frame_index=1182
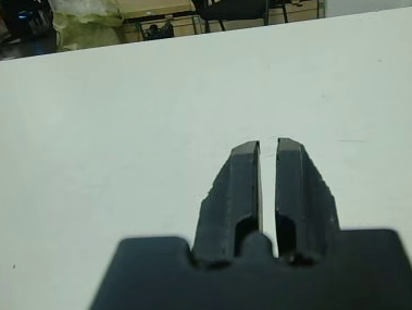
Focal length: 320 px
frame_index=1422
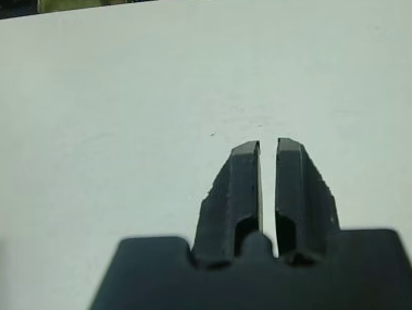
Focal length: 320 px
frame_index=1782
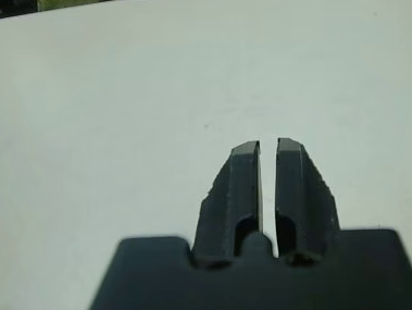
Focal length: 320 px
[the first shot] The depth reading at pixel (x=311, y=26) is 19.5 inches.
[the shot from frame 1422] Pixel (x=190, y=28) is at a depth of 16.5 inches.
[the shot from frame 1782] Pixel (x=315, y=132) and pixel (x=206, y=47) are 7.2 inches apart.
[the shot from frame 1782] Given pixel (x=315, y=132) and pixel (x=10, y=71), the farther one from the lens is pixel (x=10, y=71).
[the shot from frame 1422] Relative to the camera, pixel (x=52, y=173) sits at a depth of 9.5 inches.
